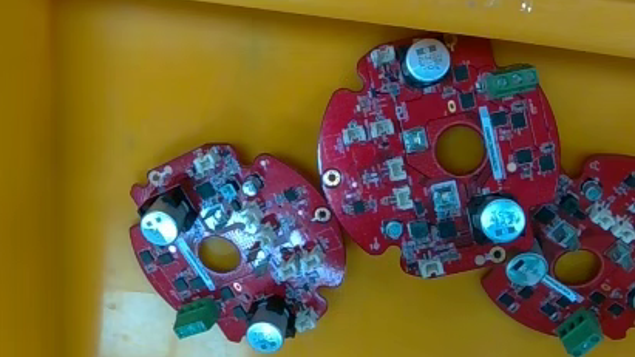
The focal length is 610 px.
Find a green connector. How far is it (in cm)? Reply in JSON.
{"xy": [580, 331], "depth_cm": 26.0}
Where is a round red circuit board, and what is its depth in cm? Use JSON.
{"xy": [634, 221], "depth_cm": 24.1}
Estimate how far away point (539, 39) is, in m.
0.169
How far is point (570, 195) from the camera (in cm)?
24.1
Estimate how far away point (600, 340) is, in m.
0.257
